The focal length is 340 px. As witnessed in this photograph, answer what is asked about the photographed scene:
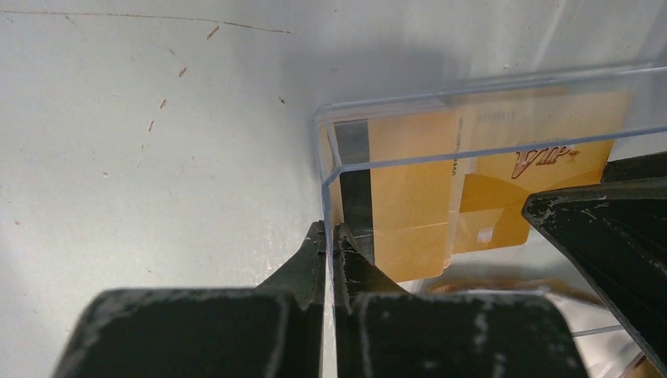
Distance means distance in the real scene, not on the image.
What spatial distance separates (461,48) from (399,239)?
8.7 cm

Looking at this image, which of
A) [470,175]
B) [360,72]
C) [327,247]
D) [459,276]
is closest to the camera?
[327,247]

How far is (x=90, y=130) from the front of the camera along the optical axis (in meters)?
0.135

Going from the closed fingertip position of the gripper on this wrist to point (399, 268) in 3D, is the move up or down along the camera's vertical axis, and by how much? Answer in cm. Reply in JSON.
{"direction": "down", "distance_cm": 2.0}

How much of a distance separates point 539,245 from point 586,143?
6.9 cm

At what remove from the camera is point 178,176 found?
0.491 feet

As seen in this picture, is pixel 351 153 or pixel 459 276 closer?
pixel 351 153

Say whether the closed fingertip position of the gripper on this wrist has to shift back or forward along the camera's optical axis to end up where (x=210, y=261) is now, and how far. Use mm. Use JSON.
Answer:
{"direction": "forward", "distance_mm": 26}

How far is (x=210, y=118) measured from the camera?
13.9cm

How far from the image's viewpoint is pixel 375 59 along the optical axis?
0.136 m

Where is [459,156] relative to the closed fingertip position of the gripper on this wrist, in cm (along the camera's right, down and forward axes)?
(5.7, -3.4, 0.1)

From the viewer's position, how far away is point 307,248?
0.113 meters

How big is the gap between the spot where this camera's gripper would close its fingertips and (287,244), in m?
0.037

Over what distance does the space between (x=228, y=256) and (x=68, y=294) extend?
85 mm

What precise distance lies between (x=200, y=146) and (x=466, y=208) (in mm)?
128

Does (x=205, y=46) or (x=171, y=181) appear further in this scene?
(x=171, y=181)

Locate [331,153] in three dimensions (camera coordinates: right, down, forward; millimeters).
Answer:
(-2, -15, 138)

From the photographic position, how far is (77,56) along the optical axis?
0.399 ft

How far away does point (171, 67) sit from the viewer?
0.128m

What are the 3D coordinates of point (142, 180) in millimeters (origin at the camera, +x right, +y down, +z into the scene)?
(-85, -4, 148)

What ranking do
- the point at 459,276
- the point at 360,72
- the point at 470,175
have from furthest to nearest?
the point at 459,276
the point at 470,175
the point at 360,72

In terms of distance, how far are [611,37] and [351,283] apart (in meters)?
0.158

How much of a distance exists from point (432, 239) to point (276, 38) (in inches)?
4.37

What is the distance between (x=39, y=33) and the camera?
0.117 metres

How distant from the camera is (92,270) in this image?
0.168 meters

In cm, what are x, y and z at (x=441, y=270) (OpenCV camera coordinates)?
(5.4, 4.1, 17.1)

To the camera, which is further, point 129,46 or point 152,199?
point 152,199
